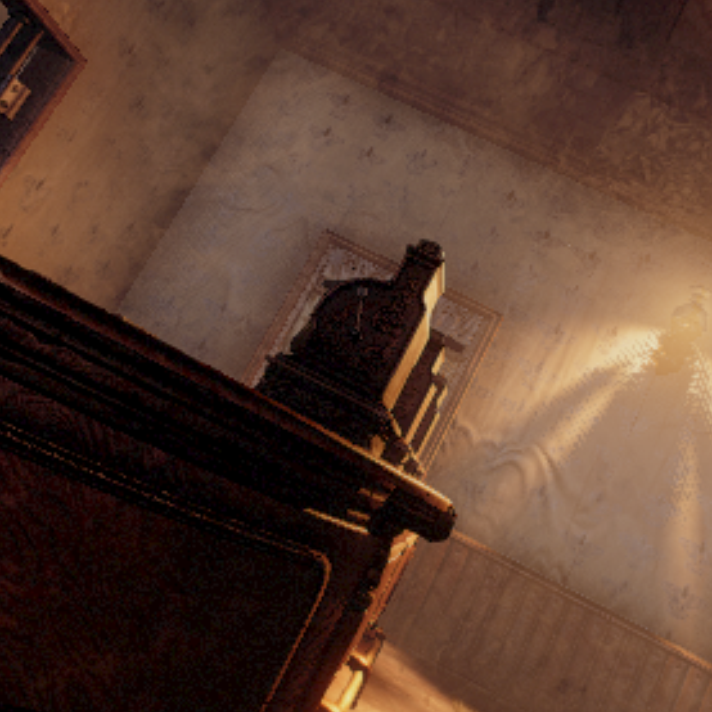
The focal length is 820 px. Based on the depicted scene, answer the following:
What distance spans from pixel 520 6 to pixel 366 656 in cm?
391

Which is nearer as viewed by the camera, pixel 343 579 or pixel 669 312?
pixel 343 579

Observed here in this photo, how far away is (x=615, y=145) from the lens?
235 inches

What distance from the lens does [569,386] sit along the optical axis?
6.15 m

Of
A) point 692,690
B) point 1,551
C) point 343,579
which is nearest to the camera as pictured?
point 1,551

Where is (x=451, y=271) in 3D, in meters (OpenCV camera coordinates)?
(0.78, -0.70, 6.42)

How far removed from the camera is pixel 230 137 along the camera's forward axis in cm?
684

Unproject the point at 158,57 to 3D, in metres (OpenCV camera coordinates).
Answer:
(-1.27, -1.99, 5.43)

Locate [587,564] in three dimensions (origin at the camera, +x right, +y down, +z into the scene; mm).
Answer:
(1692, 1464, 5916)

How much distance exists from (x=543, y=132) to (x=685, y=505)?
3.06 m

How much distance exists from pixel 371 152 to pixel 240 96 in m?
1.17

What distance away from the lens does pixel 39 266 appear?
5.46 m

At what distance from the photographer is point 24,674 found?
4.80 ft

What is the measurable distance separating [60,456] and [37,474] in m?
0.04

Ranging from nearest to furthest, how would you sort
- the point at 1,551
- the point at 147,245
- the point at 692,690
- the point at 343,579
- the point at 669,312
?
the point at 1,551, the point at 343,579, the point at 692,690, the point at 669,312, the point at 147,245

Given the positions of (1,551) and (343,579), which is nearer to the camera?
(1,551)

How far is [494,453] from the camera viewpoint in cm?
613

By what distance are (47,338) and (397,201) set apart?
5337 mm

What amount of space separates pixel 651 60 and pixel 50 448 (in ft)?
14.9

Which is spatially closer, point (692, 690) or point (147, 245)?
point (692, 690)

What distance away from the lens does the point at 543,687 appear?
5.78m

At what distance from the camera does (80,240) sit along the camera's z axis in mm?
5723

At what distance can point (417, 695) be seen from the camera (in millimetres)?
4797
